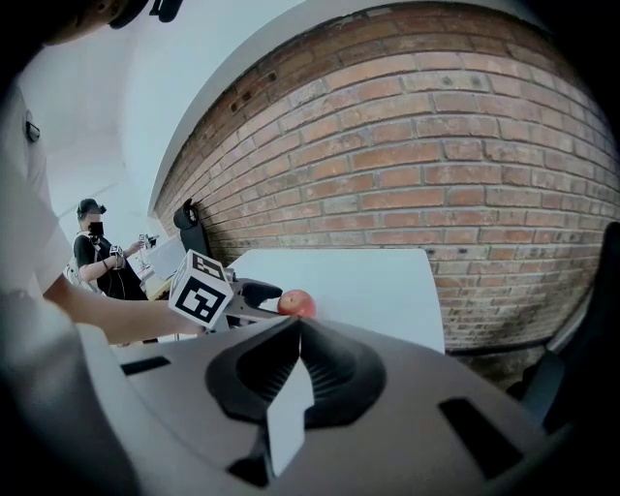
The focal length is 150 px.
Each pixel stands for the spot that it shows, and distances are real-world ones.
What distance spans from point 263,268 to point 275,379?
1.693ft

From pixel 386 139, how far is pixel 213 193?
2.632ft

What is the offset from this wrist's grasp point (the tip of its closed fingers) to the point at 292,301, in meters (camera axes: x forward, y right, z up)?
(0.162, -0.022, -0.051)

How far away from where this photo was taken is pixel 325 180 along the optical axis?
1.375 feet

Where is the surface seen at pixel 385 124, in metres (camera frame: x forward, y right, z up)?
(0.271, 0.190, 0.301)

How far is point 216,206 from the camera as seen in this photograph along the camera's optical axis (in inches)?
28.80

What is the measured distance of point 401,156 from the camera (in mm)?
295

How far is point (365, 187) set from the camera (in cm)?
37.9

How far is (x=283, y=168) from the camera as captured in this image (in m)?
0.46

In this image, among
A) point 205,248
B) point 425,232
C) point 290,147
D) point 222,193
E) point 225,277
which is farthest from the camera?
point 205,248

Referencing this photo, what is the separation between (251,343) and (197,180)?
0.98m

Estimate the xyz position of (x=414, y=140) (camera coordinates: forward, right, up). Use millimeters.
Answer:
(261, 258, 257)

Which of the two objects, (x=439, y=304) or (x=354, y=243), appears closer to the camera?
(x=439, y=304)

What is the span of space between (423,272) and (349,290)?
196mm

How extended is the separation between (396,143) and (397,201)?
15.2cm

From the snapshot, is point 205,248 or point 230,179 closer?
point 230,179

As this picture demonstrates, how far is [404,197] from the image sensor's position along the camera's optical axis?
1.125ft

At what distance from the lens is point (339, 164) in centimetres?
37.6

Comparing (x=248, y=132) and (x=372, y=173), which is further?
(x=248, y=132)

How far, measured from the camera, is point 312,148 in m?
0.38

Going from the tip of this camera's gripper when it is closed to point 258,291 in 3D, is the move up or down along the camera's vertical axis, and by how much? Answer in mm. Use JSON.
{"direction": "down", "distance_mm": 39}

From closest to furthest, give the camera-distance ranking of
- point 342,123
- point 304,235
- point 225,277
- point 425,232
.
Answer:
1. point 225,277
2. point 342,123
3. point 425,232
4. point 304,235

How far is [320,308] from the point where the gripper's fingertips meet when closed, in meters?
0.25

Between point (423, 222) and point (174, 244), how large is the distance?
1.49 m

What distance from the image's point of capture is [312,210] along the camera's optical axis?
49.5cm

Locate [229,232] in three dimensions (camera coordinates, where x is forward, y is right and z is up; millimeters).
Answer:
(805, -460, 85)

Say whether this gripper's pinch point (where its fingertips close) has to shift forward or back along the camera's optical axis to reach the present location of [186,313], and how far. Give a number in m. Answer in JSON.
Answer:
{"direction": "forward", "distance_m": 0.043}
